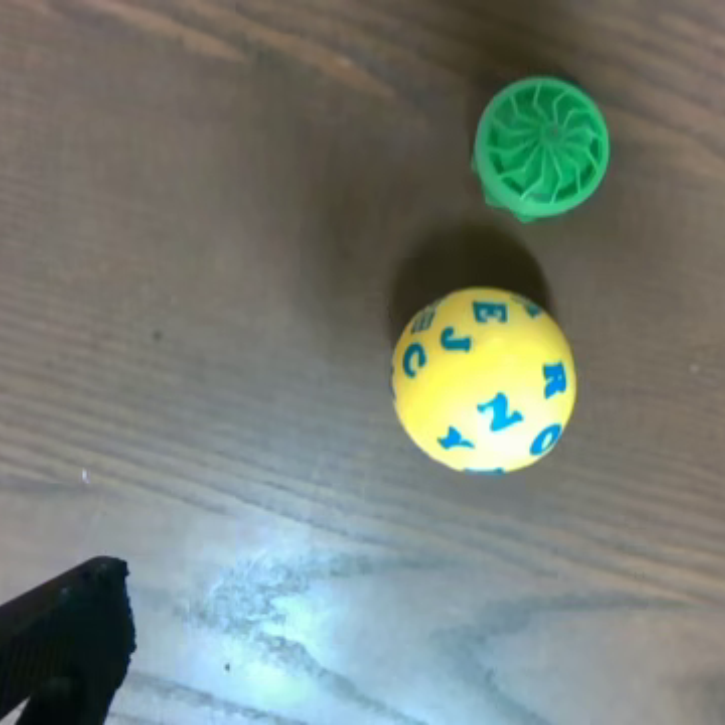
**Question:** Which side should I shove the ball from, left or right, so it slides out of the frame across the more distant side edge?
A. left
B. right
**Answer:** B

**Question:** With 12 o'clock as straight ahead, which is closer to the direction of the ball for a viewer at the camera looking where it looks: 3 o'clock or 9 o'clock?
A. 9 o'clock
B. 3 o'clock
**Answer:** B

